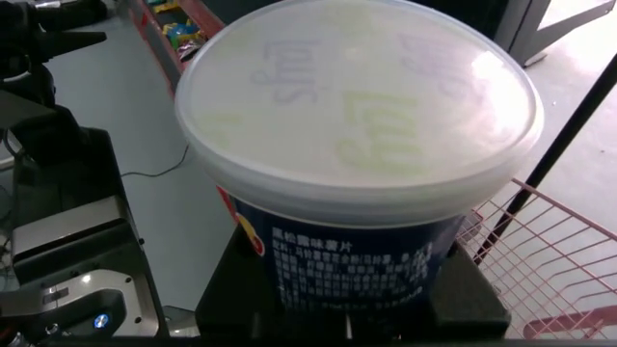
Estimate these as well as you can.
From the lens, the surface at 44,185 is about 47cm away.
From where the picture was taken, the surface at 87,305 is about 38cm away.
Measured from the camera, the farther of the surface at 176,264 and the surface at 504,23 is the surface at 176,264.
Comparing the surface at 174,207 and the surface at 111,15, the more distant object is the surface at 111,15.
